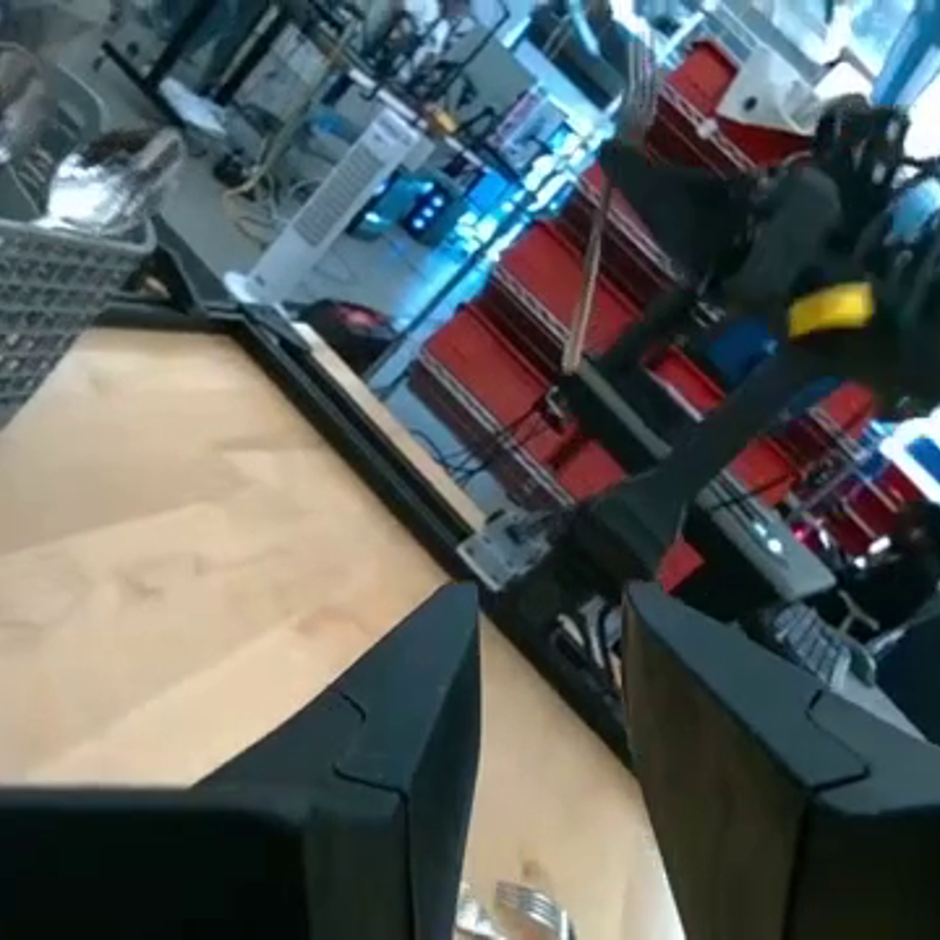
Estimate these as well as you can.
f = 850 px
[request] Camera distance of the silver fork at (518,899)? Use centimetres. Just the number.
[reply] 47.4
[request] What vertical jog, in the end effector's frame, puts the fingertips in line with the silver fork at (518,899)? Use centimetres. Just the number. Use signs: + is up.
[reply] -32.9
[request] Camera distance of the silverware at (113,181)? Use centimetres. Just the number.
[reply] 35.5
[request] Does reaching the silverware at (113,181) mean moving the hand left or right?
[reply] left
